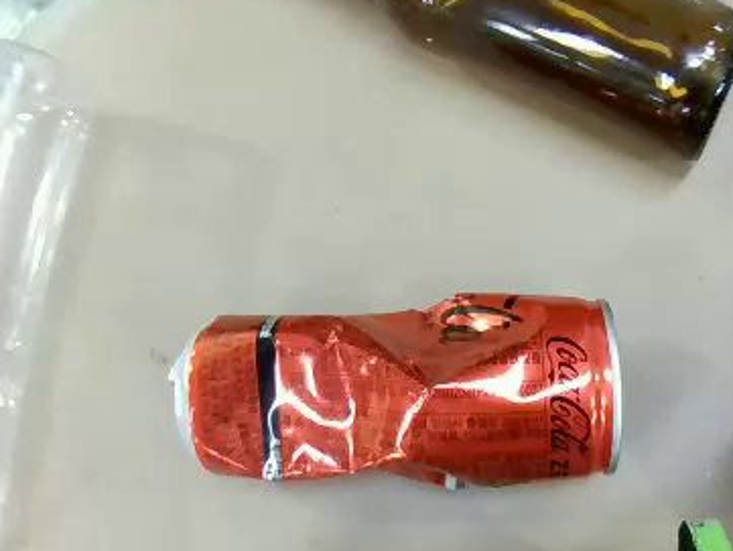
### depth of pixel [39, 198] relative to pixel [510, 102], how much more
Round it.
0.04m

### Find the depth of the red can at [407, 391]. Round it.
0.19m

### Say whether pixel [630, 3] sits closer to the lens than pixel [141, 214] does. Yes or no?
yes

